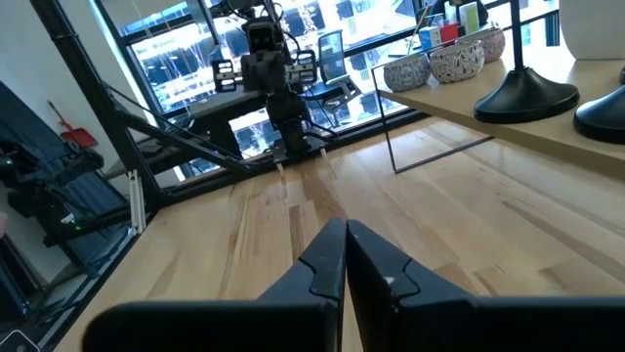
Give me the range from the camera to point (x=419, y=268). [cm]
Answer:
6.9cm
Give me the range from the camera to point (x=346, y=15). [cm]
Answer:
353.0cm
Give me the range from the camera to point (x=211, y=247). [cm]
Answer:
51.7cm
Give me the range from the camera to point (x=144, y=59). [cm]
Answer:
358.4cm
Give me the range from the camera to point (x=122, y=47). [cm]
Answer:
370.1cm
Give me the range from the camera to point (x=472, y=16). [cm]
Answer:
216.5cm
